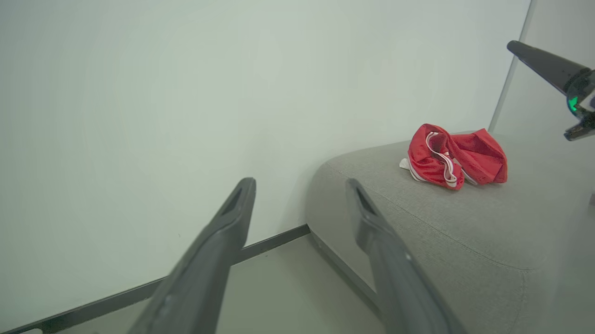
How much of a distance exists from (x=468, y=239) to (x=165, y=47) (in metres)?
0.652

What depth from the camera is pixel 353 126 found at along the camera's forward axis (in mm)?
761

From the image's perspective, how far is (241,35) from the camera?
1.539 feet

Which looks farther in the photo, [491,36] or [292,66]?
[491,36]

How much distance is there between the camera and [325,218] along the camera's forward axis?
640mm

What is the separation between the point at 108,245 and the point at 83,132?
255mm

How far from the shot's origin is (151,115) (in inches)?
17.29

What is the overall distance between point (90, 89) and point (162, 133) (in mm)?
135

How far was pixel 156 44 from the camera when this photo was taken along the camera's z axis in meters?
0.399

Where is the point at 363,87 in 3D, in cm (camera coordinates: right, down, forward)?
(20.9, -28.7, 71.1)

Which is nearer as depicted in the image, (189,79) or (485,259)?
(485,259)

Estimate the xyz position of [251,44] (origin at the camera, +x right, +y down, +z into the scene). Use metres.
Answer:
(-0.103, -0.293, 0.487)

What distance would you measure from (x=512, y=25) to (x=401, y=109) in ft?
2.904

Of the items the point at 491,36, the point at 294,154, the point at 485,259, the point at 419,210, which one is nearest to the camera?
the point at 485,259

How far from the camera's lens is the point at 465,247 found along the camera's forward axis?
1.246ft

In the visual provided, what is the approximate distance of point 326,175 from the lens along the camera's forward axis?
63.8cm

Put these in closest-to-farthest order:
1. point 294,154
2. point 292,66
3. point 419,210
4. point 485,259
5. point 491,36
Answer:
point 485,259, point 419,210, point 292,66, point 294,154, point 491,36

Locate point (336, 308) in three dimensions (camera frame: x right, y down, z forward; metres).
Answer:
(0.102, 0.353, 0.596)

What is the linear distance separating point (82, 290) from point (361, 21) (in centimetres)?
97.2

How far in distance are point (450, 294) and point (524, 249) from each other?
0.144m

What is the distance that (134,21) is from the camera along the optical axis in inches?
14.48

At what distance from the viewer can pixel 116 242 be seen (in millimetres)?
492
